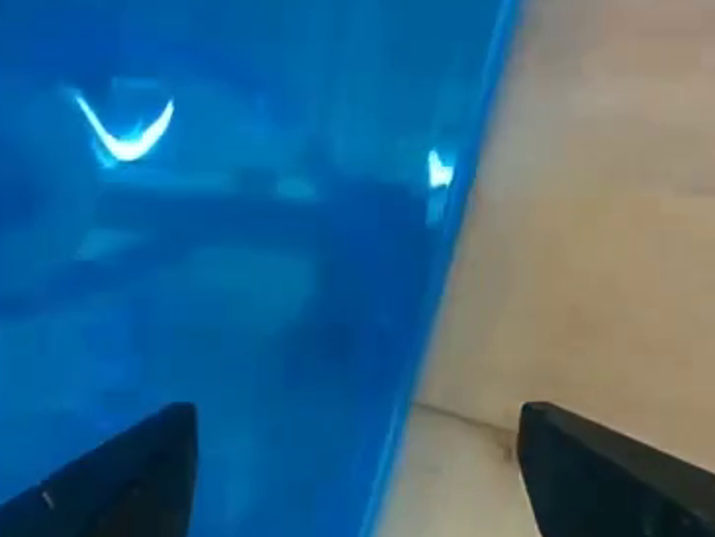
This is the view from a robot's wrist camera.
depth from camera for the blue case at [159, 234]
Use a full sentence.
Looking through the camera, the blue case is about 5 inches away.

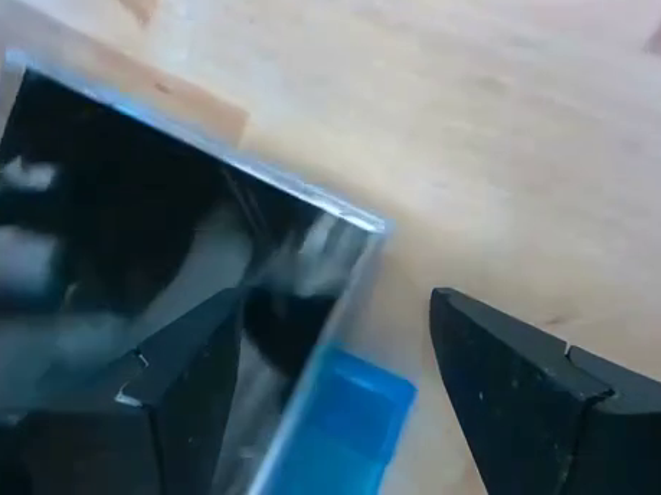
depth from camera for the dark jewel case at [131, 251]
Use a full sentence.
Looking through the camera, the dark jewel case at [131, 251] is about 5 inches away.

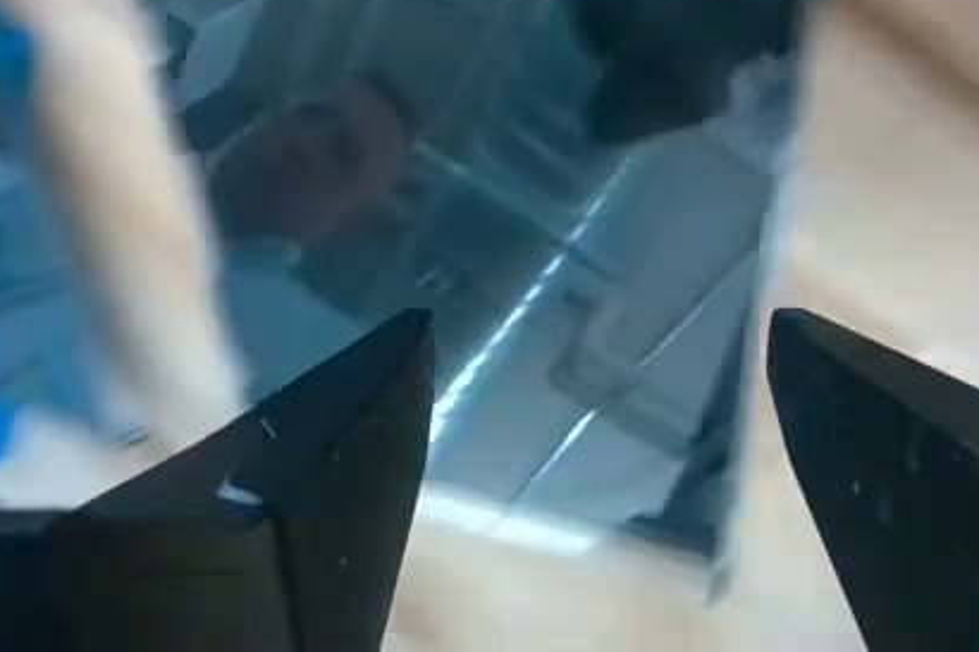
depth from camera for the glossy grey case at [505, 151]
Use a full sentence.
Looking through the camera, the glossy grey case at [505, 151] is about 5 inches away.

